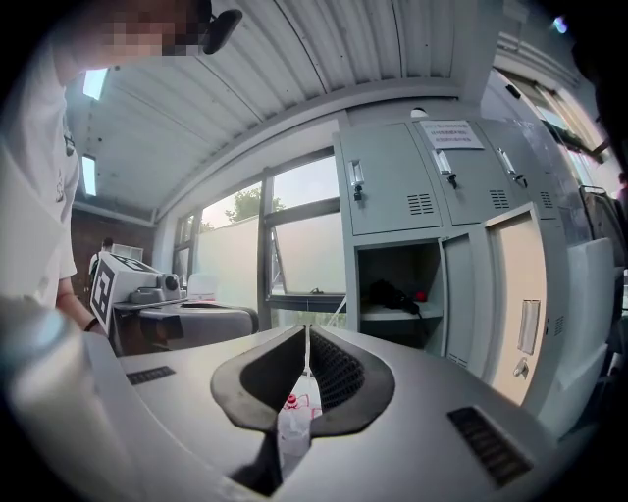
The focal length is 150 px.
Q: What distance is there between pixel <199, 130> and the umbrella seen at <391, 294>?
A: 241 cm
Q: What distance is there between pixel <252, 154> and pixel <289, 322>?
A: 186 cm
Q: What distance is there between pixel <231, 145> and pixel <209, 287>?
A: 166 cm
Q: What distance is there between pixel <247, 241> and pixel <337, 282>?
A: 111 cm
